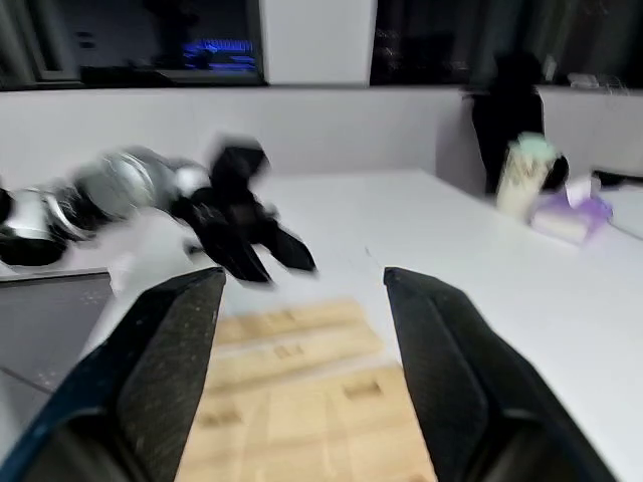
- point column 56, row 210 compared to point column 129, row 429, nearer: Point column 129, row 429.
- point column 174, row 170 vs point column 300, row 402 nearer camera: Point column 300, row 402.
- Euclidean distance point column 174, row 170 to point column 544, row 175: 707 millimeters.
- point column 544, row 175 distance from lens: 639 millimeters.
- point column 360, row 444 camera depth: 235 millimeters.
